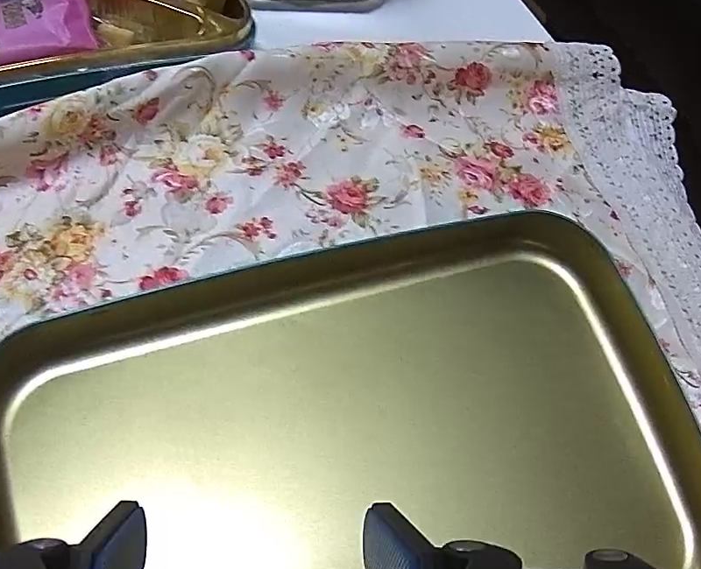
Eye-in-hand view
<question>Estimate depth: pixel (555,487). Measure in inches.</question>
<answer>10.7 in</answer>
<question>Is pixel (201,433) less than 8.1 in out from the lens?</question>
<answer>no</answer>
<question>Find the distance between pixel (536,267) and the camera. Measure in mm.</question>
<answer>333 mm</answer>
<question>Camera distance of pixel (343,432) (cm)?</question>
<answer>27.0 cm</answer>
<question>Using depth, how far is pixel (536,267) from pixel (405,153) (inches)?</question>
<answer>3.9 in</answer>
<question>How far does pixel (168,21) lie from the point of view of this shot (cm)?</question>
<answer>35.1 cm</answer>
